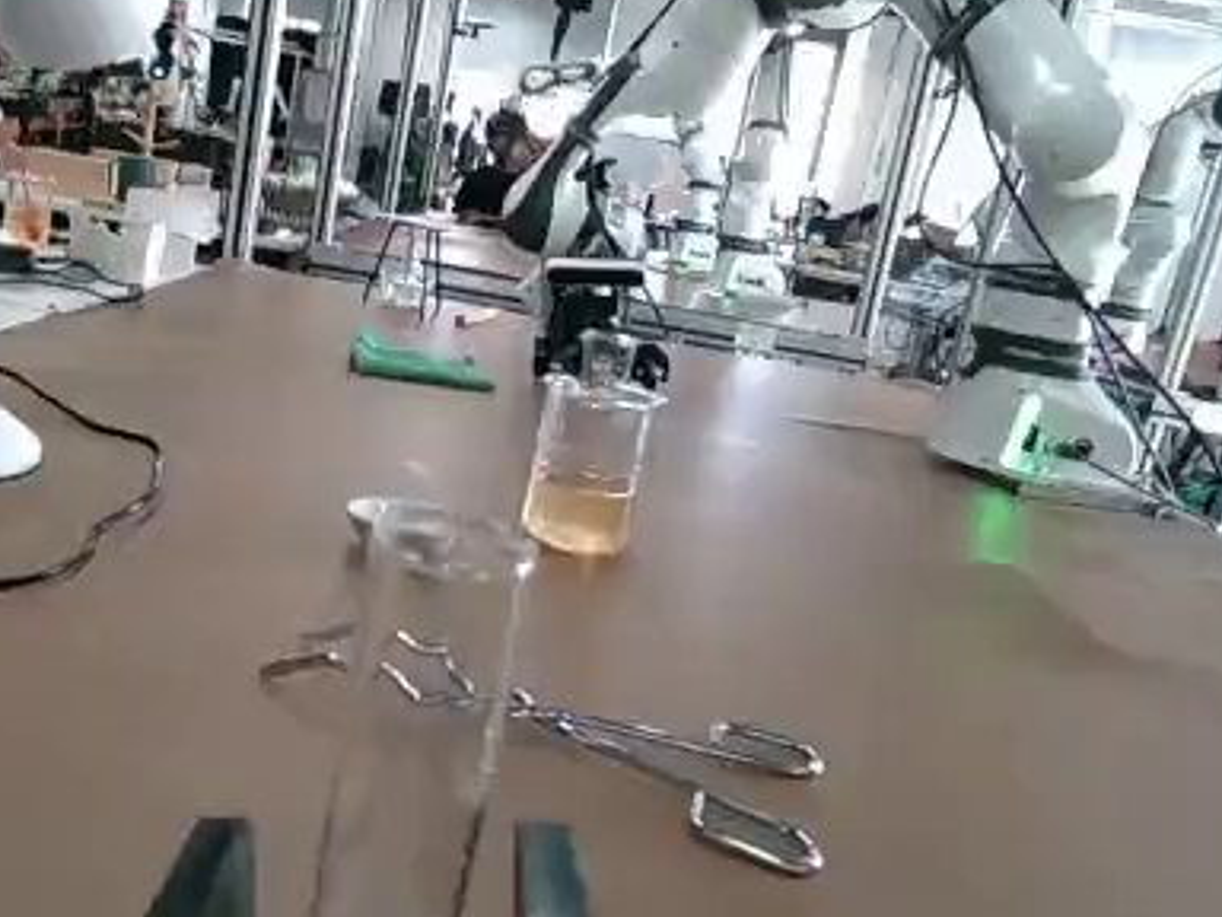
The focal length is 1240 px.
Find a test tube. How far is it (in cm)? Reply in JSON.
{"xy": [424, 682], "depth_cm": 12.8}
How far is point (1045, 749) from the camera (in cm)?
58.1
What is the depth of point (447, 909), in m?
0.135
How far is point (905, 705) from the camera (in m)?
0.606
